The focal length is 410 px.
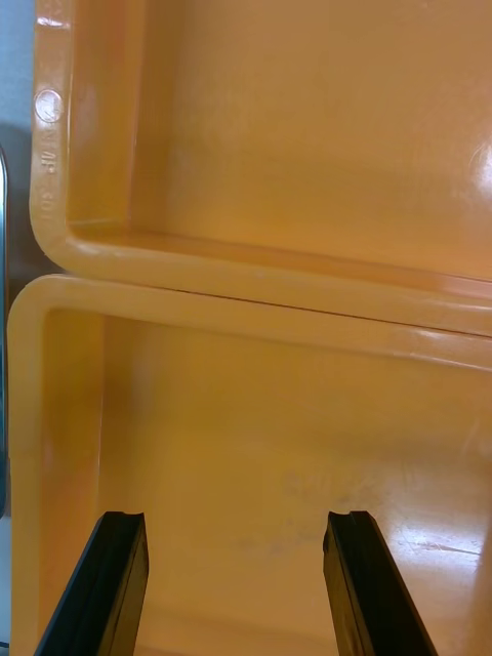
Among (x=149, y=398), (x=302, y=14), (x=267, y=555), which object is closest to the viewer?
(x=302, y=14)

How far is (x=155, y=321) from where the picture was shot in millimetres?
177

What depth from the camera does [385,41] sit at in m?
0.20

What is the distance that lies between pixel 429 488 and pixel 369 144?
21.1 centimetres

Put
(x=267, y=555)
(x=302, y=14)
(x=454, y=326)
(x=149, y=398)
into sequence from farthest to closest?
(x=267, y=555) > (x=149, y=398) > (x=302, y=14) > (x=454, y=326)

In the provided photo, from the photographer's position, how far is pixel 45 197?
0.543 feet

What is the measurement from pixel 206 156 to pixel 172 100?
0.03 m

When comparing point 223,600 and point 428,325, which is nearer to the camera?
point 428,325

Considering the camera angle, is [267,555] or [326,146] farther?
[267,555]

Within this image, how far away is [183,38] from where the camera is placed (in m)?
0.21

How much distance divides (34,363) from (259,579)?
217mm

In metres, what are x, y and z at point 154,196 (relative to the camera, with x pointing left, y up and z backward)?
(0.047, 0.074, -0.227)

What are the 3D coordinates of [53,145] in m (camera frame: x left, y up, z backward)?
(0.073, 0.073, -0.161)

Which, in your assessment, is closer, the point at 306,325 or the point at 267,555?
the point at 306,325

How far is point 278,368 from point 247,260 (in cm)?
8.8

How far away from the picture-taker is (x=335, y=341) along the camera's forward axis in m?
0.17

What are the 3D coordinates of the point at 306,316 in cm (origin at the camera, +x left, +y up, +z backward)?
(-2.9, 0.5, -17.1)

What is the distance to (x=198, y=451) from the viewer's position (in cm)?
26.1

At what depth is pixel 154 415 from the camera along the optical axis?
0.845ft

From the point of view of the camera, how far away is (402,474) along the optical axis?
25.5 centimetres

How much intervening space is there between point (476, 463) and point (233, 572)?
0.18m

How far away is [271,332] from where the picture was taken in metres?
0.17

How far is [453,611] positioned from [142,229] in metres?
0.33
